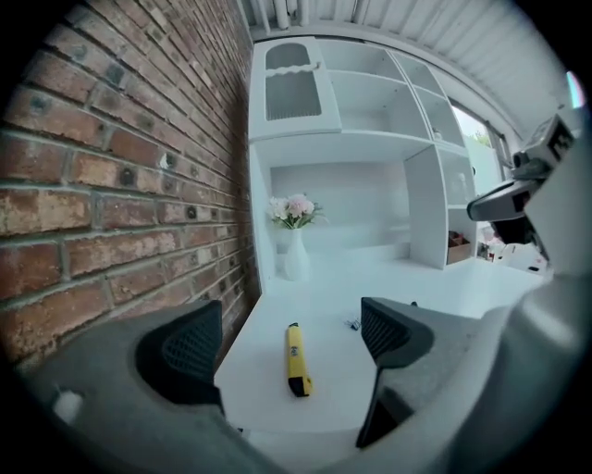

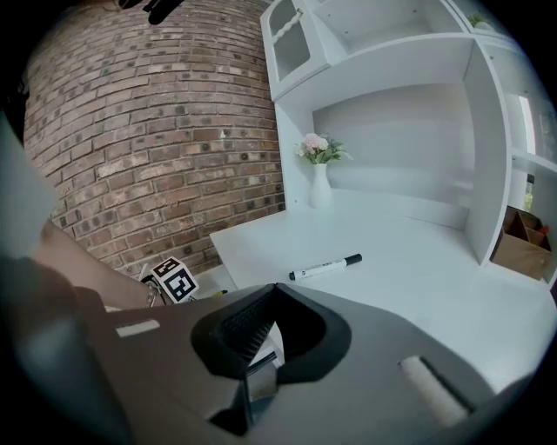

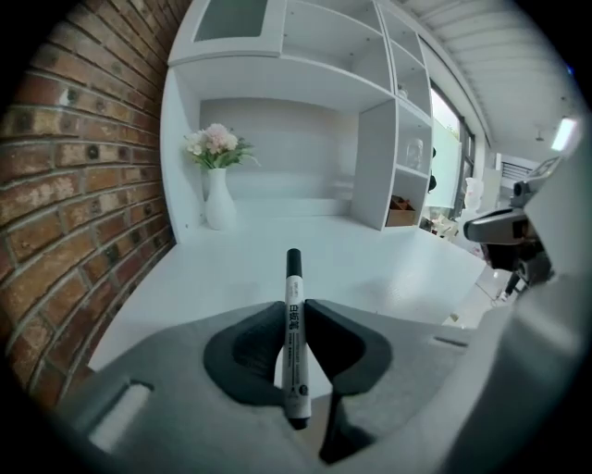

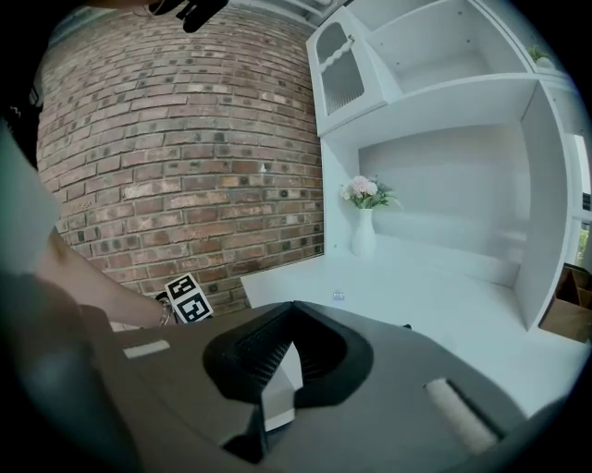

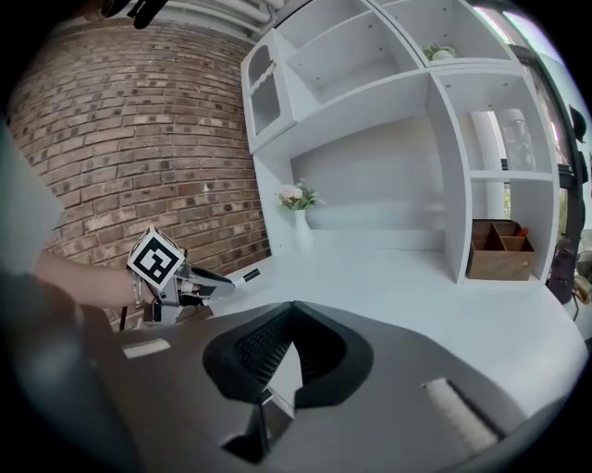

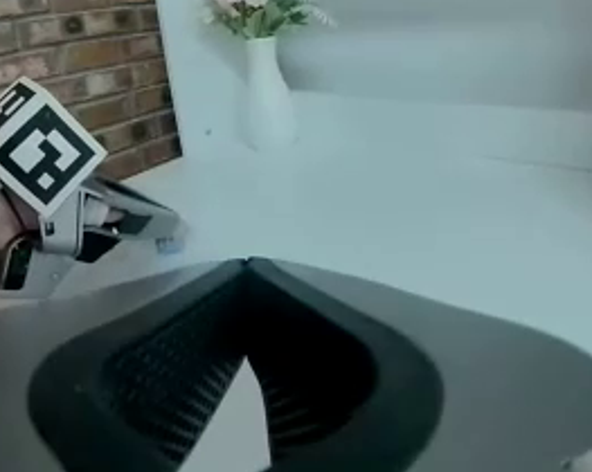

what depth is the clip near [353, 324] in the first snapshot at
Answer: 9.8 inches or so.
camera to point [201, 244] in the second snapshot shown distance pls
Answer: Looks like 21.5 inches.
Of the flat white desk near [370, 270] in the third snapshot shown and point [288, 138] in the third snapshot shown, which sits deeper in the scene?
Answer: I think point [288, 138] in the third snapshot shown.
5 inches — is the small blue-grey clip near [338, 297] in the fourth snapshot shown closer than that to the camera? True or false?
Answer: false
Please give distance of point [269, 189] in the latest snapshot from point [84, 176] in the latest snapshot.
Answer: That's roughly 11.5 inches.
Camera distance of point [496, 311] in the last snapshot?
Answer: 10.7 inches.
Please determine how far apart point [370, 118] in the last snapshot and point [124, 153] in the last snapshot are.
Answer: ~19.5 inches
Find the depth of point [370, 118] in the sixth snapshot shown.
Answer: Close to 22.1 inches.
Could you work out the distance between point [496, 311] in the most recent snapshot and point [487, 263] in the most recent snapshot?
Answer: Around 2.2 inches, point to point.
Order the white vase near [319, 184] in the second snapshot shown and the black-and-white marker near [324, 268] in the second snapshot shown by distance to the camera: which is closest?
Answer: The black-and-white marker sits closer.
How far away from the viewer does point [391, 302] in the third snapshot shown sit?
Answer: It's about 7.4 inches away.
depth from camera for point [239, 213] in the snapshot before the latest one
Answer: It's 27.5 inches away.
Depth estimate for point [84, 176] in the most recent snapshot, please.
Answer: It's roughly 8.3 inches from the lens.
